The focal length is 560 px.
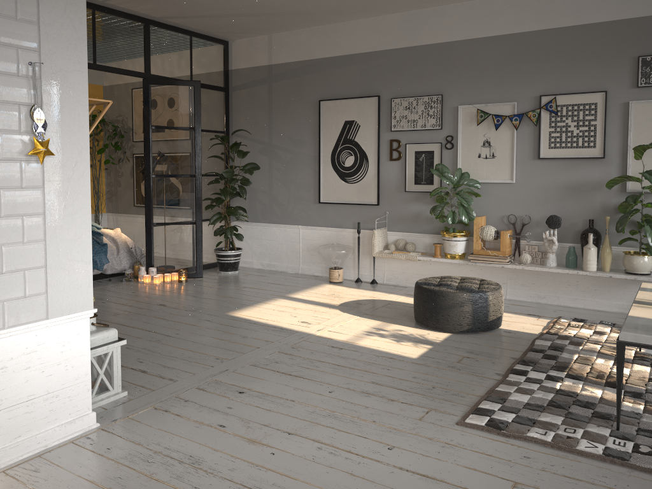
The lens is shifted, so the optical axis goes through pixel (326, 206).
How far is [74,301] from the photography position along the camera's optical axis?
8.75 feet

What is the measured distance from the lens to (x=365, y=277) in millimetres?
6536

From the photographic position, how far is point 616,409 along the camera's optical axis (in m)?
2.72

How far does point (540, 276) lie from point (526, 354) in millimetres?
1803

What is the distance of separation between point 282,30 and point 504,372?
195 inches

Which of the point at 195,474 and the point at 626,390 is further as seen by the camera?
the point at 626,390

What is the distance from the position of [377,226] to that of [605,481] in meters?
4.26

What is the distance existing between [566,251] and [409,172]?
5.85 feet

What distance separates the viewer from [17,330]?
2.45 m

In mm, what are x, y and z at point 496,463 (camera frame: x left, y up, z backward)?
(-747, -1125, -2463)

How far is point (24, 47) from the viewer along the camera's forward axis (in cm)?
243

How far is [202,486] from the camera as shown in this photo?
228 centimetres

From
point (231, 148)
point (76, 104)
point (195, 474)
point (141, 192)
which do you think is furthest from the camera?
point (141, 192)

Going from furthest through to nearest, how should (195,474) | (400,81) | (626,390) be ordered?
1. (400,81)
2. (626,390)
3. (195,474)

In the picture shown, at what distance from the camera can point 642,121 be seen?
4933mm

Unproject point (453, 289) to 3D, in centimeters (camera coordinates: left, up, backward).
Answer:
(-101, -66, -447)

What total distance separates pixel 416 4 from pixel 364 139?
5.06ft

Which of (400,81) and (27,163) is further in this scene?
(400,81)

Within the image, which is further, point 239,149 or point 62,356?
point 239,149

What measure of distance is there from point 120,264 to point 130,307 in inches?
58.1

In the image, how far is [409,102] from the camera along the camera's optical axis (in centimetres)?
612

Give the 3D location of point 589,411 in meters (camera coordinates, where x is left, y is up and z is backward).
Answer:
(-1.38, -1.07, -2.94)

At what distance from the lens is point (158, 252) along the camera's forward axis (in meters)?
6.55
